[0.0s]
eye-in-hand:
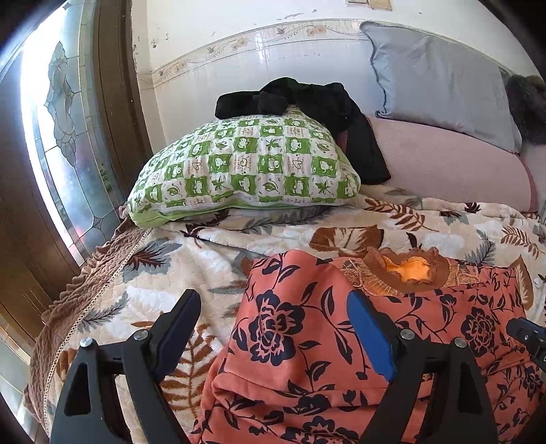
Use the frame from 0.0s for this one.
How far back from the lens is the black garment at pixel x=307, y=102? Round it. Looks like 44 cm.
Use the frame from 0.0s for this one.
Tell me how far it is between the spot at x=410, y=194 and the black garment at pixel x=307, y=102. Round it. Roughly 34 cm.
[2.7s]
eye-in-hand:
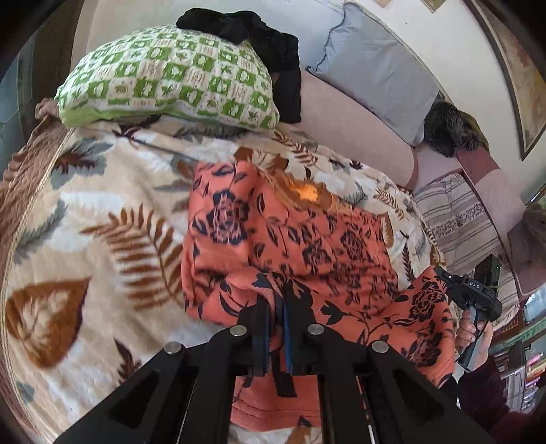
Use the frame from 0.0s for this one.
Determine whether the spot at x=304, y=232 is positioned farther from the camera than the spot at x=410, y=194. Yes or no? No
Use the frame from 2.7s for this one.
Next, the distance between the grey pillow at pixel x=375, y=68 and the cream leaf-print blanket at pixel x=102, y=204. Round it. Roughly 89 cm.
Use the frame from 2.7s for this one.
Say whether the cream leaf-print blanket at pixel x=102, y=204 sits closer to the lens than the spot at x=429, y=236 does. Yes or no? Yes
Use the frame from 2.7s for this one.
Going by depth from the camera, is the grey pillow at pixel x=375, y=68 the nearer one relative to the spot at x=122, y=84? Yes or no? No
